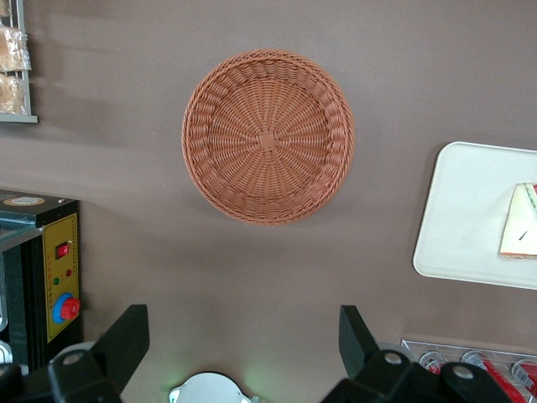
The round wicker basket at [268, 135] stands 5.8 centimetres high.
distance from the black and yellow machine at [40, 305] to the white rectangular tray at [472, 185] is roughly 81.3 centimetres
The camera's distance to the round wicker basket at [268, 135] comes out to 58.9 centimetres.
